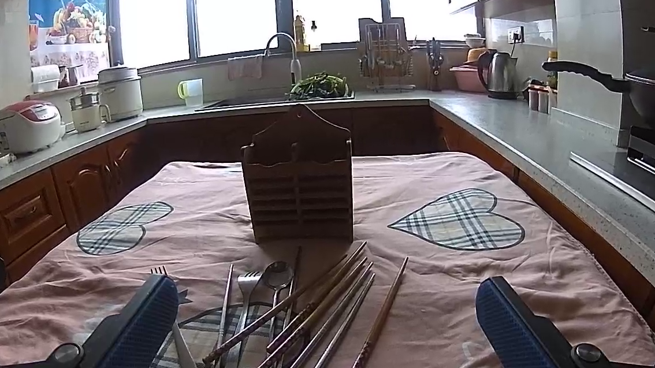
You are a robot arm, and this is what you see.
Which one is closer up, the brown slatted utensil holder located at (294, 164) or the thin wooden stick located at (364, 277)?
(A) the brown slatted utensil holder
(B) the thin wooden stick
B
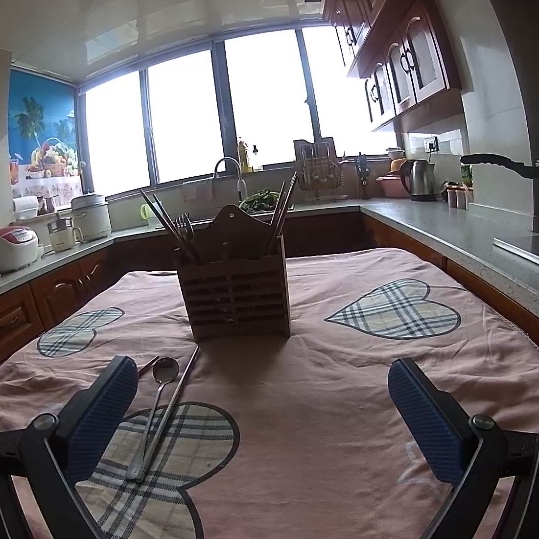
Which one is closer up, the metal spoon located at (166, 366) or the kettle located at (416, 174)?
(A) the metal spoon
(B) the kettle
A
